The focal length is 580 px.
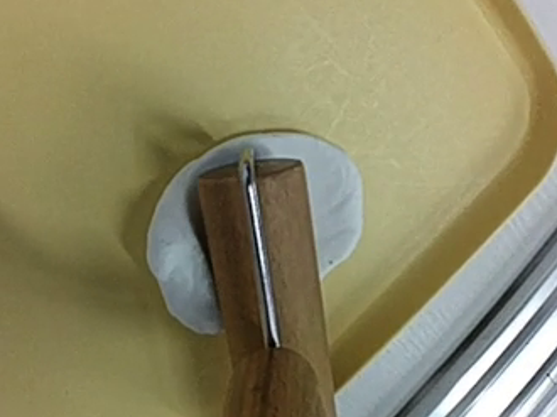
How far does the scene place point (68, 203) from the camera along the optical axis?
0.183 metres

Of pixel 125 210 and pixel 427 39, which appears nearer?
pixel 125 210

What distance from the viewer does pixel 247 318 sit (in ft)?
0.472

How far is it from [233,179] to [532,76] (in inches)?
6.34

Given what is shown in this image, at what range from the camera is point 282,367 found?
0.128 meters

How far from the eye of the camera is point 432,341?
247mm

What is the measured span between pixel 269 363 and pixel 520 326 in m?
0.171

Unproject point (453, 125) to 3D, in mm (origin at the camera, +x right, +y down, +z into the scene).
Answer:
(71, -35, 227)

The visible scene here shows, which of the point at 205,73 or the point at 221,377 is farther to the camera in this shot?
the point at 221,377

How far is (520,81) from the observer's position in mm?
236

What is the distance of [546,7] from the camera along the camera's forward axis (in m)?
0.237

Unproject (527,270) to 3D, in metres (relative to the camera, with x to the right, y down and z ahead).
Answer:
(0.120, 0.028, 0.258)

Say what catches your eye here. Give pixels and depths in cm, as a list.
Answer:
- single wooden roller (265, 385): 12.1 cm
- aluminium rail (547, 335): 25.9 cm

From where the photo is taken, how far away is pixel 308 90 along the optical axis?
7.96 inches

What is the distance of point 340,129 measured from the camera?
20.9 centimetres

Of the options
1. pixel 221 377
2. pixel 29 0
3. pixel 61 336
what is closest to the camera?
pixel 29 0

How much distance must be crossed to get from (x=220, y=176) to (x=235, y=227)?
0.015 metres
